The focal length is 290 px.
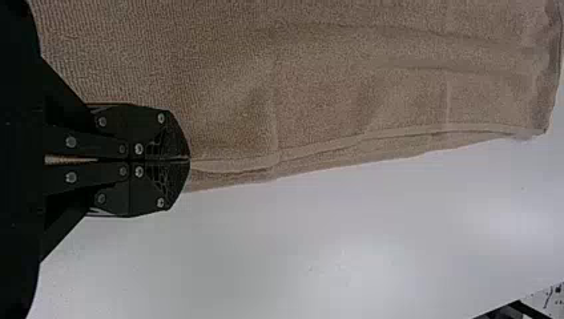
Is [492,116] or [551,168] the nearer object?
[492,116]

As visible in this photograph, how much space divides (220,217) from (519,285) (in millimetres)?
462

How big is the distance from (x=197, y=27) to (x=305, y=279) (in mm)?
245

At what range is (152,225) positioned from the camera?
0.229 metres

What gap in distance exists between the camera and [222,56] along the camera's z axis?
8.31 inches

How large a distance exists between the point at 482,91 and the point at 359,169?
0.589 feet

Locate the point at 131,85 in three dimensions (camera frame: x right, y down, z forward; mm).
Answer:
(-104, -49, 192)

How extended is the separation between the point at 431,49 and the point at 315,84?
0.132 meters

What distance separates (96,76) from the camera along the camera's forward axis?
0.184m

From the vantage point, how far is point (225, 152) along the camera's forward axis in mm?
223

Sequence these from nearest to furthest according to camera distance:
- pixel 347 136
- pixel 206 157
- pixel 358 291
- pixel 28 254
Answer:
pixel 28 254, pixel 206 157, pixel 347 136, pixel 358 291

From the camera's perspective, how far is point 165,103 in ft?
0.660

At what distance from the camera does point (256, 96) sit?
0.227 meters

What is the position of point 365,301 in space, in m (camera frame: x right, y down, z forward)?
(0.088, 0.159, 0.320)

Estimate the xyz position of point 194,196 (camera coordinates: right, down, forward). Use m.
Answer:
(-0.075, 0.031, 0.238)

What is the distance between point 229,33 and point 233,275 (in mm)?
204

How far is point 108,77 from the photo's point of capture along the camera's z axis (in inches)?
7.36

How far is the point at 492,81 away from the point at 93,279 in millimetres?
447

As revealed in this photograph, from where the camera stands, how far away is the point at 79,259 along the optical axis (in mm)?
212

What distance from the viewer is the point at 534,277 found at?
1.439 ft

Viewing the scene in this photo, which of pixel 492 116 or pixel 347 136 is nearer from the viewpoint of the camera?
pixel 347 136

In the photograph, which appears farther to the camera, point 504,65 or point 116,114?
point 504,65

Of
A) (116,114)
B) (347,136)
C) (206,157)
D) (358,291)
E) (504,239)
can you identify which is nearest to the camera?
(116,114)
